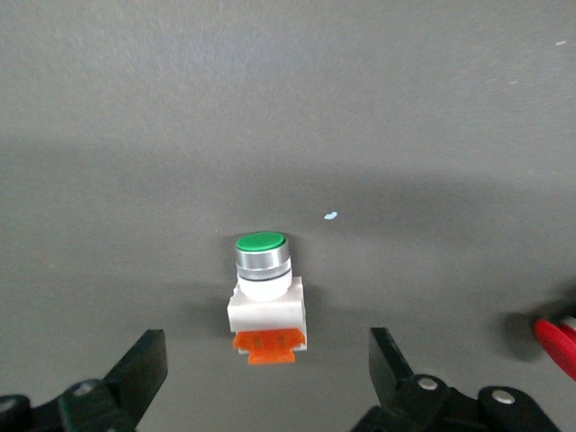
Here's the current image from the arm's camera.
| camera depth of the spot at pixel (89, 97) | 17 centimeters. |
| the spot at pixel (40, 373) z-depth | 22 centimeters. |
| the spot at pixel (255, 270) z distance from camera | 17 centimeters. |
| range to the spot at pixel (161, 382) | 15 centimeters. |
